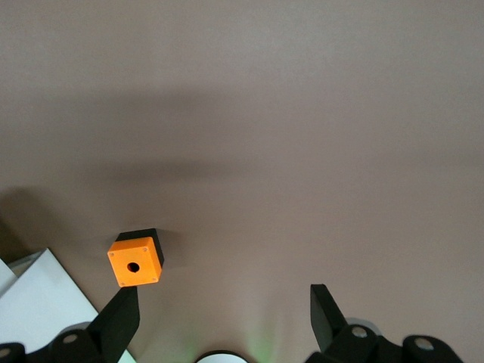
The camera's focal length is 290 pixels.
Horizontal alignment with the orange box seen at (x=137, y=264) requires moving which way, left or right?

left

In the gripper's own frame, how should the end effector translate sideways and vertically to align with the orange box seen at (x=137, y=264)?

left: 18.0 cm, down: 13.1 cm

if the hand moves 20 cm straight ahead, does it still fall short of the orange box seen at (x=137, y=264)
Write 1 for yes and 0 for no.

1

